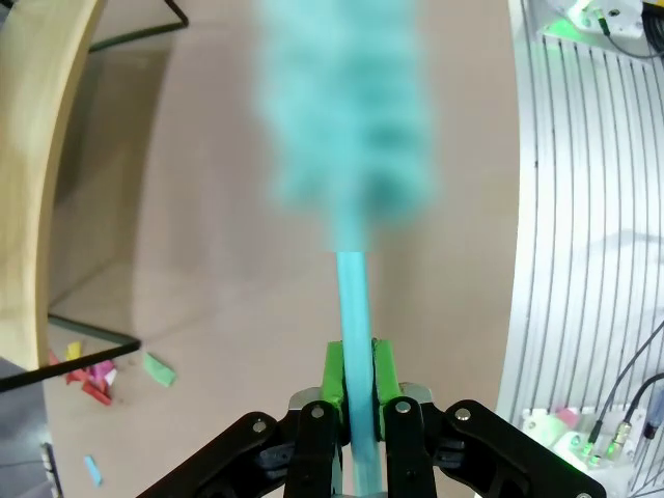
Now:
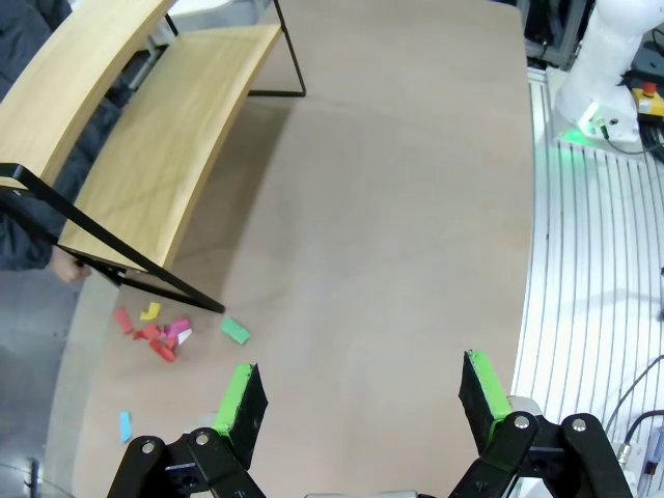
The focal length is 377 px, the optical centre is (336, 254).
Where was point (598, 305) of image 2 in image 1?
[599, 251]
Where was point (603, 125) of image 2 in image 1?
[601, 17]
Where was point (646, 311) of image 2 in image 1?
[655, 256]
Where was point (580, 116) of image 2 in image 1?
[571, 4]
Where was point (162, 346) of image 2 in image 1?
[94, 389]
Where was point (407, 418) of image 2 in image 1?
hidden
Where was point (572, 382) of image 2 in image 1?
[568, 347]
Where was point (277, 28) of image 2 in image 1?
out of view
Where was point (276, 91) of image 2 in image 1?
[151, 27]
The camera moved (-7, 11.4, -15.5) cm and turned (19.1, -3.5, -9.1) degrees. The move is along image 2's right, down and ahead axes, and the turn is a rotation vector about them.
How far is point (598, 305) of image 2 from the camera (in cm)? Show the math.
Match in image 1: (599, 251)
Lens distortion: too large to triangulate
Depth ≈ 55.7 cm
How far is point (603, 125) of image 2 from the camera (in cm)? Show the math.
Match in image 1: (601, 17)
Lens distortion: too large to triangulate
Depth ≈ 63.4 cm
